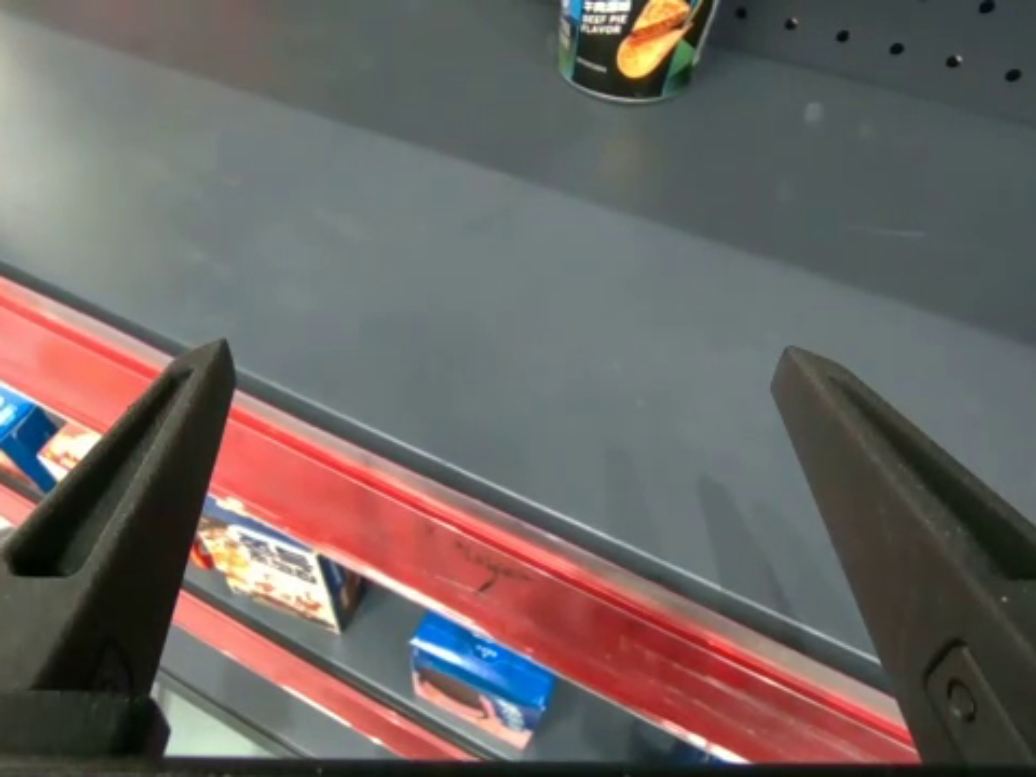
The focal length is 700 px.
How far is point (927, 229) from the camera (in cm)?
24.1
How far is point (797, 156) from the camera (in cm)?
26.2
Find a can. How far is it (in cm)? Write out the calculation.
Location: (631, 42)
Edges: (560, 51), (700, 51)
Span in the image = 700 − 560 = 140 px
Real span ≈ 5.4 cm
Distance from the camera = focal length × real span ÷ span in the image = 700 × 5.4 ÷ 140 = 27.0 cm
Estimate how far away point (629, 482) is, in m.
0.178
